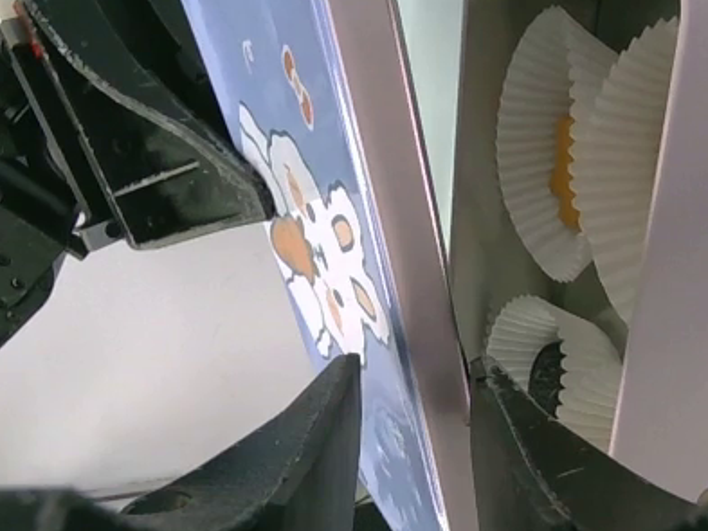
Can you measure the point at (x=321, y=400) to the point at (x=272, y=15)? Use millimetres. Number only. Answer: 85
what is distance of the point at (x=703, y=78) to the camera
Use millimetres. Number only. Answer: 122
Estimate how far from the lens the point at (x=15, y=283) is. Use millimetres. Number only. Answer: 360
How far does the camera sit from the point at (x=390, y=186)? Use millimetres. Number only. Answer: 135
